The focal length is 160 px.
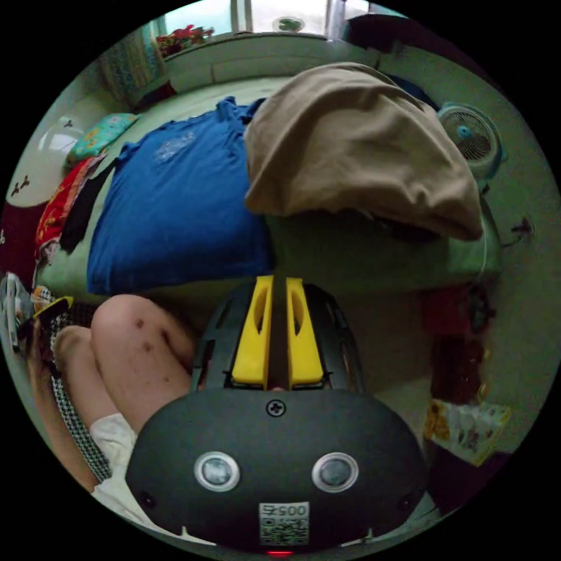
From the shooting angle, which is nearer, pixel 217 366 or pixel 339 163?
pixel 217 366

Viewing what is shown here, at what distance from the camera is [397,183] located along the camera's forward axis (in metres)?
0.10

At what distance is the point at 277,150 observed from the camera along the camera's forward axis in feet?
0.39

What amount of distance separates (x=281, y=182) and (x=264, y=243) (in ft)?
0.34

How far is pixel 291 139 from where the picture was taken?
0.371 feet

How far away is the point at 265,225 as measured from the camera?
236 mm

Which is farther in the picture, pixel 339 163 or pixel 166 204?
pixel 166 204

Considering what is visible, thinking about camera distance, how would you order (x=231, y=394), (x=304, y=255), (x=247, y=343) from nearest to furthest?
(x=231, y=394), (x=247, y=343), (x=304, y=255)

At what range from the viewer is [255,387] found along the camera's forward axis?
0.06 m

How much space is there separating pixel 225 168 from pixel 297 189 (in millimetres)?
231

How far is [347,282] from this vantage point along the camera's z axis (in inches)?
10.04

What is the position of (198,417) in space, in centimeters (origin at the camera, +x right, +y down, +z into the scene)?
(-2.8, 4.5, 4.0)

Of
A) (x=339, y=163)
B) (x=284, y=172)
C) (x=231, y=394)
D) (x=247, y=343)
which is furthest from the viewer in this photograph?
(x=284, y=172)

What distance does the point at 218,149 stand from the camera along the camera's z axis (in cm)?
28.9

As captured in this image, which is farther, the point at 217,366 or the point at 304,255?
the point at 304,255

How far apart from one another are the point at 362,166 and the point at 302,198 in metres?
0.06

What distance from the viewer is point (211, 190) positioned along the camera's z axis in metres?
0.26

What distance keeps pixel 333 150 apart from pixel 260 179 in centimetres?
7.1

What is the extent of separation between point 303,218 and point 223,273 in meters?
0.15

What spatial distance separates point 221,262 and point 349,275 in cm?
20.5

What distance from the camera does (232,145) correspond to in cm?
27.4

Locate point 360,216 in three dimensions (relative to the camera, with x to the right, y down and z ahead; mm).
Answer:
(134, -111, 241)

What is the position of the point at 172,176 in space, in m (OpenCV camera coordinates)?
(-0.248, -0.247, 0.281)
